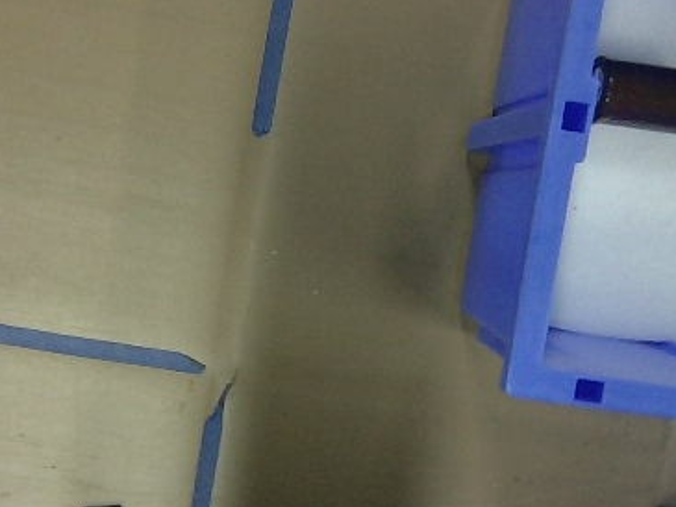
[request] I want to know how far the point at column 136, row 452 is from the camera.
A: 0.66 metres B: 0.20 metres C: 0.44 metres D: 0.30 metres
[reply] C
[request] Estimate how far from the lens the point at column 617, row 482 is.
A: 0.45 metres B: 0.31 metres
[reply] A
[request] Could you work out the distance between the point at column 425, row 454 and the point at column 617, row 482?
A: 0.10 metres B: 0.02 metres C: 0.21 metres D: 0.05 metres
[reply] A
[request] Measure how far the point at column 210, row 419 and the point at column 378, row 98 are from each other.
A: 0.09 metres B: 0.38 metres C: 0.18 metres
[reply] C
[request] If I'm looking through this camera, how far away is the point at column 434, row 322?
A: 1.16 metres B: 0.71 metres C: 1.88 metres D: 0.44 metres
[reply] D
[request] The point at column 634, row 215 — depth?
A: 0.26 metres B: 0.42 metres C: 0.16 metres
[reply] B
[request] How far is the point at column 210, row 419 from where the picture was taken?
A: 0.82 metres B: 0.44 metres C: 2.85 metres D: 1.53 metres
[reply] B
